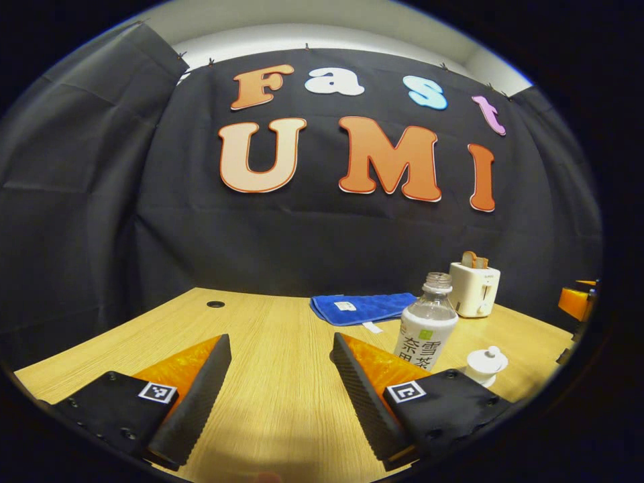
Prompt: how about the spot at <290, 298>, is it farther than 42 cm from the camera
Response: Yep

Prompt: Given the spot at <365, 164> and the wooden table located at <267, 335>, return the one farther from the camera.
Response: The spot at <365, 164>

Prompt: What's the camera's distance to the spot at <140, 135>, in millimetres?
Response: 484 mm

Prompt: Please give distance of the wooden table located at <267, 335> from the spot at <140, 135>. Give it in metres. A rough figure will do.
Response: 0.87 m

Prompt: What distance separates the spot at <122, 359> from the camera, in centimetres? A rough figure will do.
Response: 17 cm

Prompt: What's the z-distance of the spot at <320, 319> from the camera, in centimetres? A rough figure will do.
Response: 51 cm

